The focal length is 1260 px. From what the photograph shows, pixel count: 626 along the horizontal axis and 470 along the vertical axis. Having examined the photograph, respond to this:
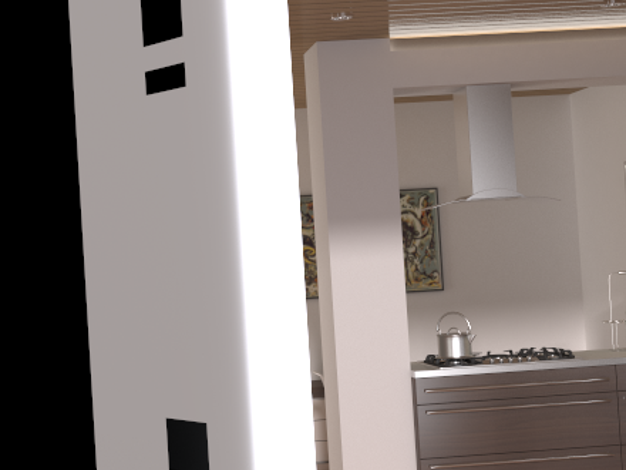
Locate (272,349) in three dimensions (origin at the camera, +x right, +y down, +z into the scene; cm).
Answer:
(-11, 30, 329)

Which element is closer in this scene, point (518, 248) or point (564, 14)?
point (564, 14)

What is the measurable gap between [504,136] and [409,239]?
2898 mm

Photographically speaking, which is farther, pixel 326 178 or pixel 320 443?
pixel 320 443

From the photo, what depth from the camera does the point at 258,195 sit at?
3288 millimetres

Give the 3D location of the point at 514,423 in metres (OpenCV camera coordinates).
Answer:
(1.07, 1.01, 6.90)

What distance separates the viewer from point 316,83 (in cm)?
692

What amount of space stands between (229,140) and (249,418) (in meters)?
0.72

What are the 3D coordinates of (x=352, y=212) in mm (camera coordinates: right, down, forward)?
(205, -118, 6859)

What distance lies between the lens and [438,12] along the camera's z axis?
6.29 meters

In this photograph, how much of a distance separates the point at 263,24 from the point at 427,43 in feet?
12.4

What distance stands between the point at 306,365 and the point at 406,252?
6.63 metres

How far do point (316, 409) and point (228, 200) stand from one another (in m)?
6.11

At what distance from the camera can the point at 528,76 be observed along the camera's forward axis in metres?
7.06

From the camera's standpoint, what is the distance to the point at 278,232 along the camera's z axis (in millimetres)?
3317

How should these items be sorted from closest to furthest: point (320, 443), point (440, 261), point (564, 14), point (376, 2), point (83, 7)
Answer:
point (83, 7) < point (376, 2) < point (564, 14) < point (320, 443) < point (440, 261)

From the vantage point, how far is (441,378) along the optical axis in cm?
684

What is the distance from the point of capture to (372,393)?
6850mm

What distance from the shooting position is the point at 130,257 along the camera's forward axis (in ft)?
10.6

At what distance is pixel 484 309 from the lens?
1003cm

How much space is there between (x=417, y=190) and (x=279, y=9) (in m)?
6.67

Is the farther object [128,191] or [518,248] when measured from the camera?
[518,248]

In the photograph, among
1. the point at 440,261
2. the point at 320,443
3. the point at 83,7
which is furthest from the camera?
the point at 440,261
